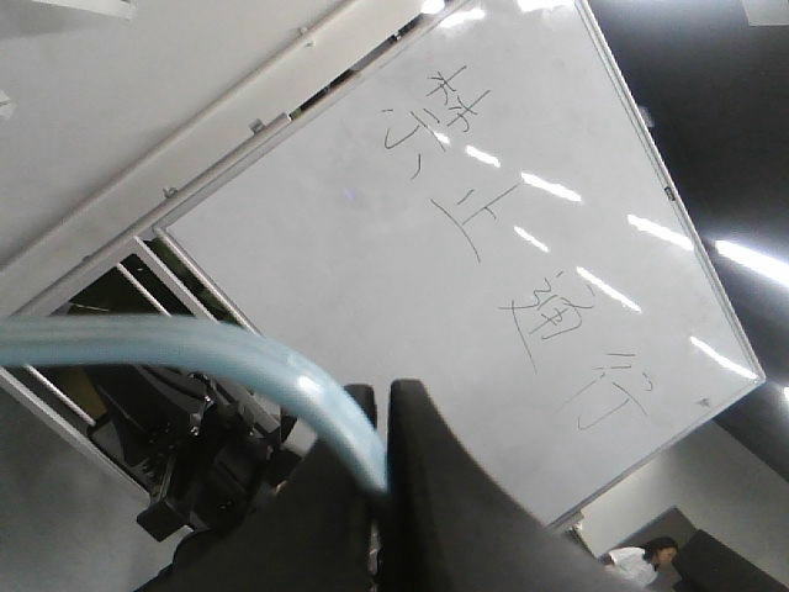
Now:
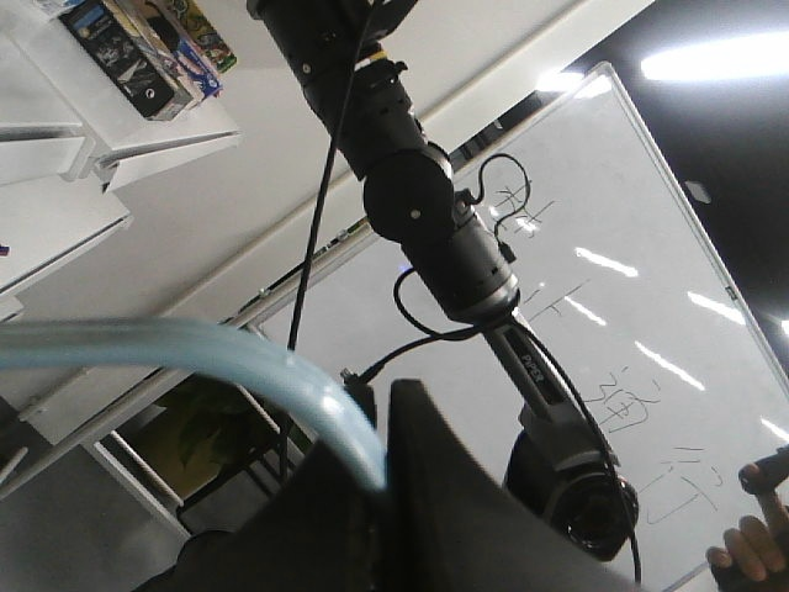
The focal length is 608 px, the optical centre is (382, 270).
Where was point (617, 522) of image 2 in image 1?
moved
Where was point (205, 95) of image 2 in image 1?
out of view
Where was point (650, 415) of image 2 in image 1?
[583, 321]
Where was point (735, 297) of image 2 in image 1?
[673, 199]
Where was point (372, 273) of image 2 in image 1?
[292, 170]
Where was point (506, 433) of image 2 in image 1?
[437, 342]
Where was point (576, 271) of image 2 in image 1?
[511, 172]
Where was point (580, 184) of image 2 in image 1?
[518, 72]
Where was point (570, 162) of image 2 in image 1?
[508, 46]
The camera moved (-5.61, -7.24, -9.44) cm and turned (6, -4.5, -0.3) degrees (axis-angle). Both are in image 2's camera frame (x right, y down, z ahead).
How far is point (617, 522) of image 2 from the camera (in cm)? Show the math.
Match in image 1: it moved, so can't triangulate
Depth by eye ~ 43.1 cm
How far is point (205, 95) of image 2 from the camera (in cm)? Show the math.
Match in image 1: out of view, so can't triangulate
Depth by eye ~ 91.0 cm
